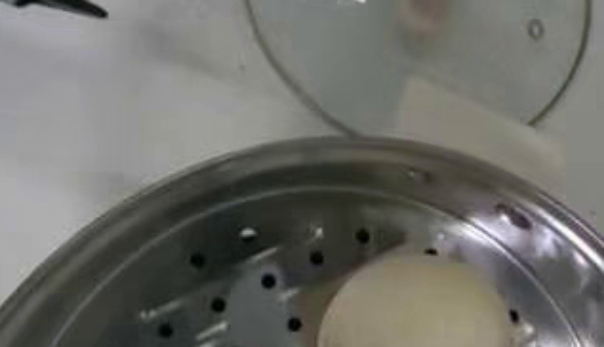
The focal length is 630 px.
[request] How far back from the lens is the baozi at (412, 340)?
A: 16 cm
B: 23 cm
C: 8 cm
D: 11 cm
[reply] B
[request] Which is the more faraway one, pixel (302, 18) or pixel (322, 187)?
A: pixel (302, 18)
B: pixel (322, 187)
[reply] A
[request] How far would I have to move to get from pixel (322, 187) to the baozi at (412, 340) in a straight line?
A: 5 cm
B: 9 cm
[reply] B
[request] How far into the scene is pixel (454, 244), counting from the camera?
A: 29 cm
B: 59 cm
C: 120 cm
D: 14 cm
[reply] A
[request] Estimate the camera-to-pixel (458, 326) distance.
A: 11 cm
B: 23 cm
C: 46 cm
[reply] B
